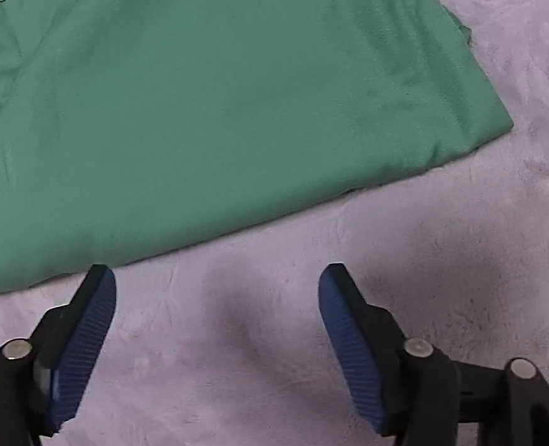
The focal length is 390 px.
Give the depth of point (247, 357) relative to the camera. In meters, please. Roughly is fine.
0.19
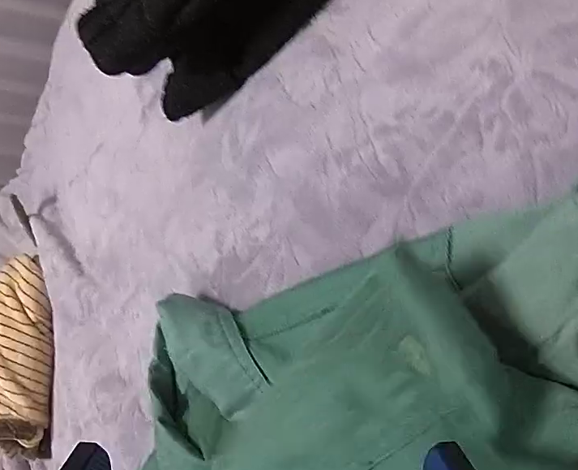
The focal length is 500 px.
Give the depth of point (555, 157) relative to the camera. In meters, please. Roughly is fine.
0.15
